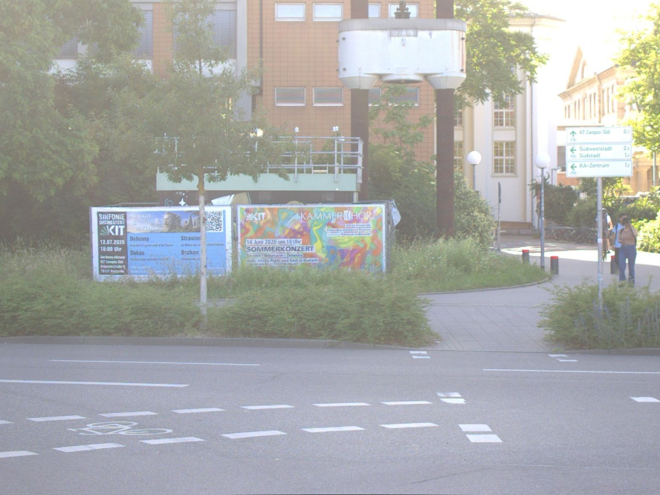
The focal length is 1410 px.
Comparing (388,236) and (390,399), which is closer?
(390,399)

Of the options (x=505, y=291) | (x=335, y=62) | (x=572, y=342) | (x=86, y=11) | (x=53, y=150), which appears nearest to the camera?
(x=572, y=342)

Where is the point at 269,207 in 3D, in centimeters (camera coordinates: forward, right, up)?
(3230, -137, 91)

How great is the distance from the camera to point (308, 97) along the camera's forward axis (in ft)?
200

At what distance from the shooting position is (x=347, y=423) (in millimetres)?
12485

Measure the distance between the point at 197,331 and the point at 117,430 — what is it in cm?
1086

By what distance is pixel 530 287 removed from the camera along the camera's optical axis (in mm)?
32607

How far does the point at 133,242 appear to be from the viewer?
33.0 metres

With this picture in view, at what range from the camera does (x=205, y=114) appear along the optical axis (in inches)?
888

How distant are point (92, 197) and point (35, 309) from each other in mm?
17192

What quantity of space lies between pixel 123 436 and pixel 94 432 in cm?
32

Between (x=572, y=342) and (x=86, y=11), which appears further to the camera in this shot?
(x=86, y=11)

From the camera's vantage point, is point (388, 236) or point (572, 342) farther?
point (388, 236)

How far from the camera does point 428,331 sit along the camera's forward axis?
2215 centimetres

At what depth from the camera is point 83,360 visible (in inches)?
767

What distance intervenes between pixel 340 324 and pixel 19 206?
870 inches

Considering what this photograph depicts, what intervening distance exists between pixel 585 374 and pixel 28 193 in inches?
1110

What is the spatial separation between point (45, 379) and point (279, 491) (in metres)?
8.24

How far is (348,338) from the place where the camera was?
21960 mm

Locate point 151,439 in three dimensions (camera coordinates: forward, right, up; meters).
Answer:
(11.47, -1.45, -1.55)

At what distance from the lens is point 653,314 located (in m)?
21.1

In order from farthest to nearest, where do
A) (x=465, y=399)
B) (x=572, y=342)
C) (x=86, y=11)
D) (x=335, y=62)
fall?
(x=335, y=62), (x=86, y=11), (x=572, y=342), (x=465, y=399)

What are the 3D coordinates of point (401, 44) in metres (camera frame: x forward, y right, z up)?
(39.05, 1.97, 5.57)
